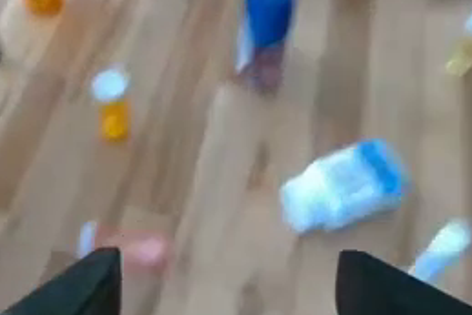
Any idea how wide the white bottle at (350, 186) is?
1) 5 cm 2) 3 cm
1) 5 cm
The white bottle at (350, 186) length?
1) 10 cm 2) 6 cm
1) 10 cm
How far away from the viewer does the white bottle at (350, 186) sit?
1) 44 cm 2) 17 cm 3) 27 cm
1) 44 cm
